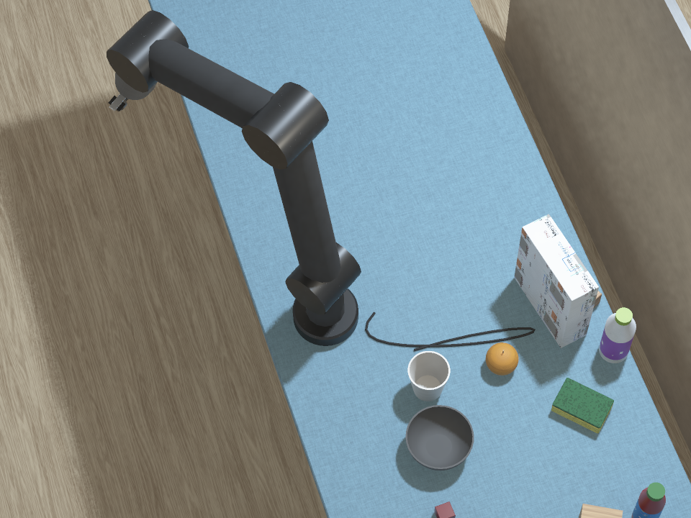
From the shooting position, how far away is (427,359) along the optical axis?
10.045 ft

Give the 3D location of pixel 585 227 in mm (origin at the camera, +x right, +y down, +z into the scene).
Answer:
(603, -79, 4208)

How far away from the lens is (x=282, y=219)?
3.27 metres

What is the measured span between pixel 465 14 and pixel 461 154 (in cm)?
34.1

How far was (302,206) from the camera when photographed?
276.5 centimetres

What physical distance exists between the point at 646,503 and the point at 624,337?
1.034ft

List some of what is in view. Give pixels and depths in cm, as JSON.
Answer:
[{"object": "bowl", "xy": [439, 437], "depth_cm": 304.9}, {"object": "bottle", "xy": [650, 502], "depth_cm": 286.3}]

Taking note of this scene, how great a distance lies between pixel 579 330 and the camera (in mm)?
3100

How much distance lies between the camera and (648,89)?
346.4 cm

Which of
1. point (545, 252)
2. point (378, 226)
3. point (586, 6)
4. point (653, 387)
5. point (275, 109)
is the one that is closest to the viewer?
point (275, 109)

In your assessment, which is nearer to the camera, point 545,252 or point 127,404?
point 545,252

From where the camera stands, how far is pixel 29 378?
4.04 metres

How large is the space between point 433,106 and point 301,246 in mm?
635

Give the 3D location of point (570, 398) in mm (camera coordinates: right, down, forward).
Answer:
(410, 255, 3051)

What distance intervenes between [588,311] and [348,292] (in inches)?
17.78

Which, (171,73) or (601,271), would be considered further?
(601,271)

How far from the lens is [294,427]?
3972mm

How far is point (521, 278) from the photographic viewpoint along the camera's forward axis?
3.16 metres
